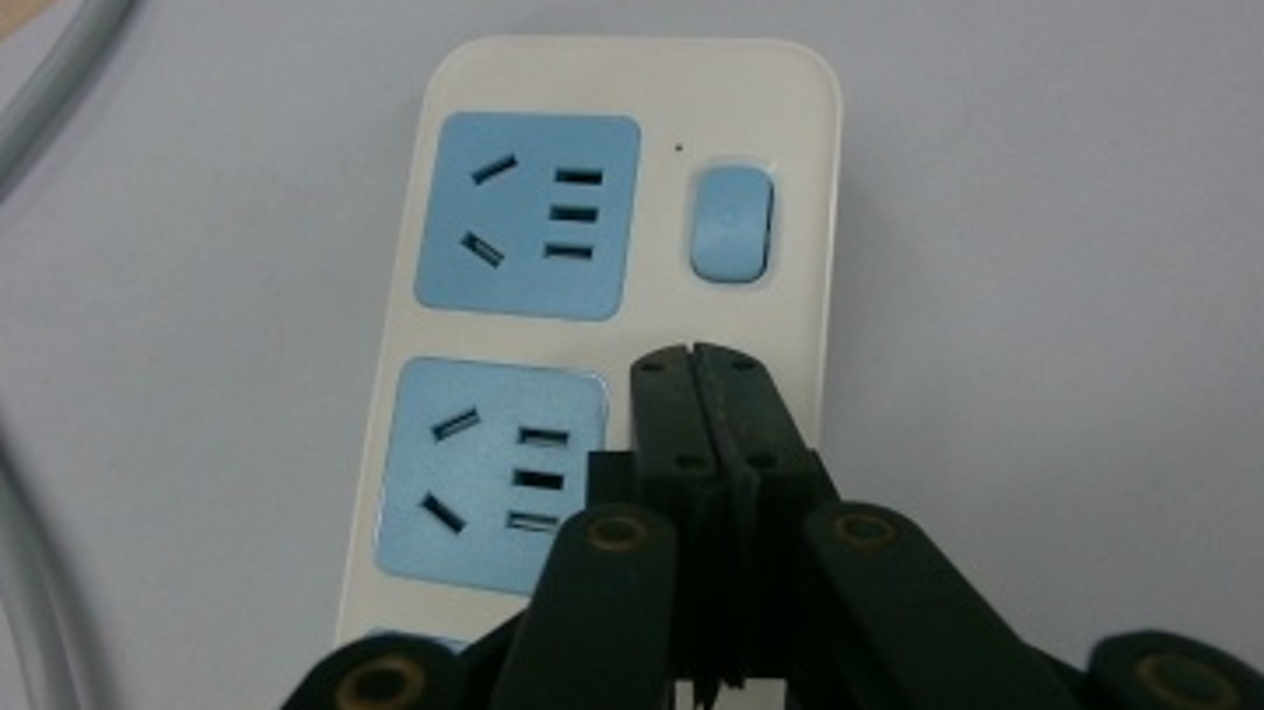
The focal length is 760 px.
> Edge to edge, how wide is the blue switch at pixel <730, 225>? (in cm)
1.1cm
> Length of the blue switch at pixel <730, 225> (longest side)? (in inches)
0.7in
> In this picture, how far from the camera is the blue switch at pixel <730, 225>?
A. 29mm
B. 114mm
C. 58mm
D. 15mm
B
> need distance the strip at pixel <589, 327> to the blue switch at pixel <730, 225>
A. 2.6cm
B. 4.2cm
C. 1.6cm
A
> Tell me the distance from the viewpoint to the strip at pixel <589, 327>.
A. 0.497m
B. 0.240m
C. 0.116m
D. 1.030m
C
